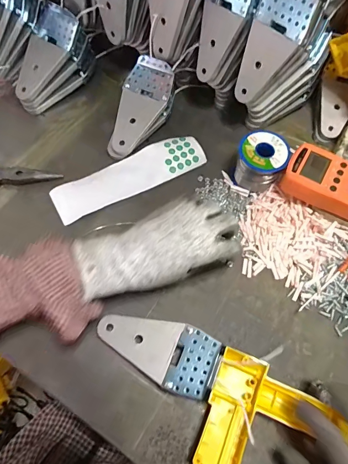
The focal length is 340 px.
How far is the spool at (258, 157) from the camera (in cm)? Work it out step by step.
Edges: (262, 130), (262, 192)
Real size: about 8.5 cm
Size in the image = 192 - 130 = 62 px
Depth = focal length * real size / size in the image = 340 * 8.5 / 62 = 46.6 cm
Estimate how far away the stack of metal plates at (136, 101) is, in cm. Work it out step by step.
Edges: (147, 54), (121, 159)
Real size: about 15.9 cm
Size in the image = sqrt((147 - 121)^2 + (159 - 54)^2) = 108 px
Depth = focal length * real size / size in the image = 340 * 15.9 / 108 = 50.1 cm
